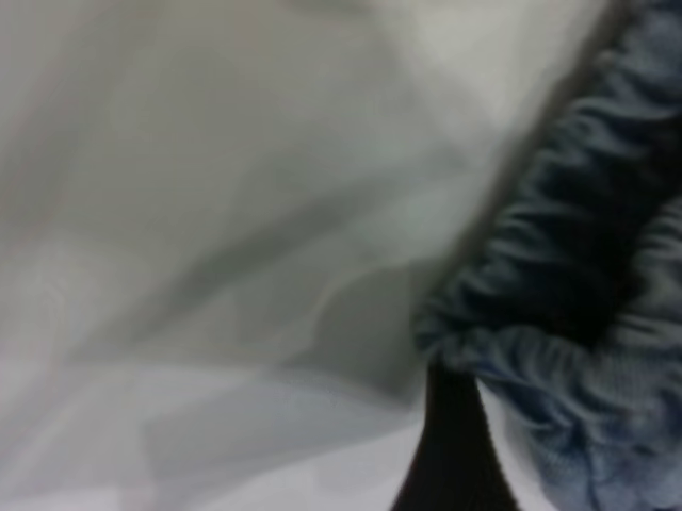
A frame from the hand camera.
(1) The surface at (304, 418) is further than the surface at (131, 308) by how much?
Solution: 3.5 centimetres.
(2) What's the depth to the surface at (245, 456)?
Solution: 12.1 centimetres.
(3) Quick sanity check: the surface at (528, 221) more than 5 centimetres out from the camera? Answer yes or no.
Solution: Yes.
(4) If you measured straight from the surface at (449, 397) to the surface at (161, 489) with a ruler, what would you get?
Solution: 5.2 centimetres.
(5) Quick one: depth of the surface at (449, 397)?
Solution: 10.9 centimetres.
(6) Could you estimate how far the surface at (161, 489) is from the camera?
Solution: 11.5 centimetres.
